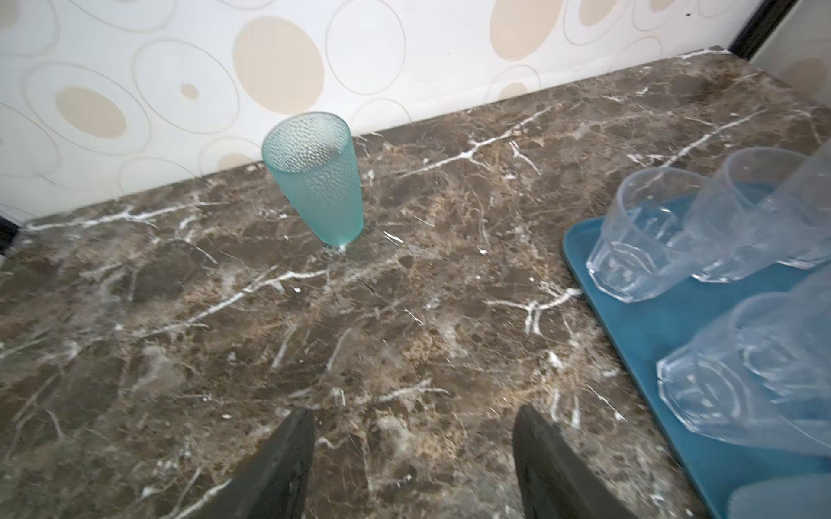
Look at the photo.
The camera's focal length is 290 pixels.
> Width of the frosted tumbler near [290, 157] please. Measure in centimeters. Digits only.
7.1
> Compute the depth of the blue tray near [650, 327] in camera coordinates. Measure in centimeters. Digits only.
26.6
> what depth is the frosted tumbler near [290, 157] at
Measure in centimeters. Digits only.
28.1
